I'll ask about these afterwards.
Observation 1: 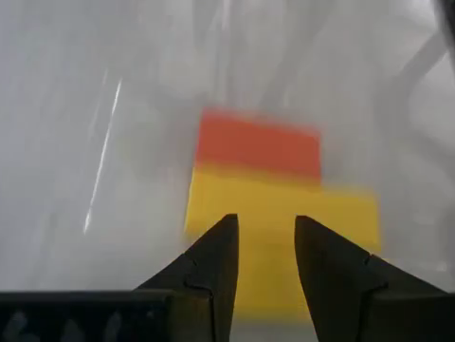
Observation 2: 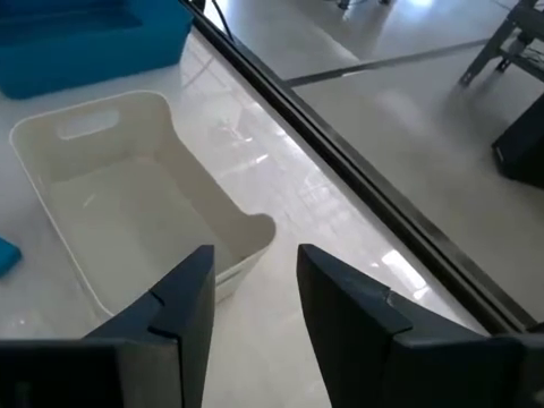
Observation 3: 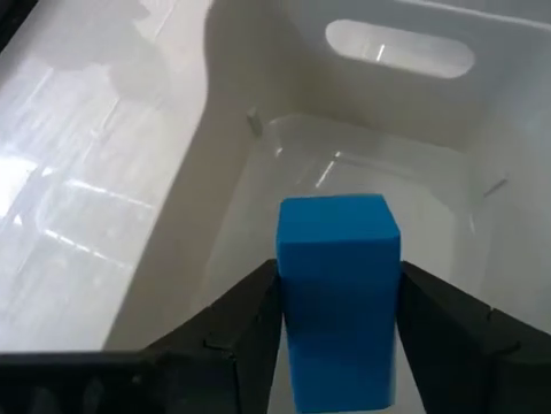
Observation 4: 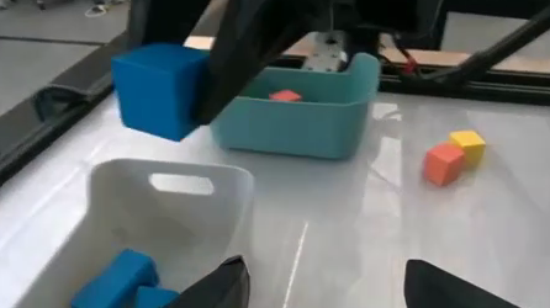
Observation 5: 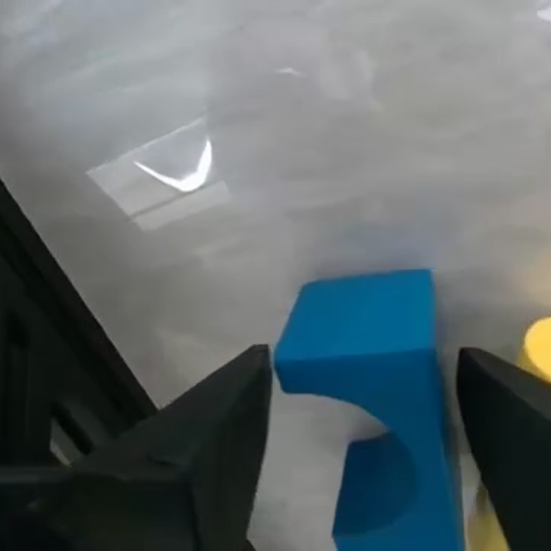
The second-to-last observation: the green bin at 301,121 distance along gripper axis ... 35 centimeters.
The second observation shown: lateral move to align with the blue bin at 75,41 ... Left: 18 centimeters.
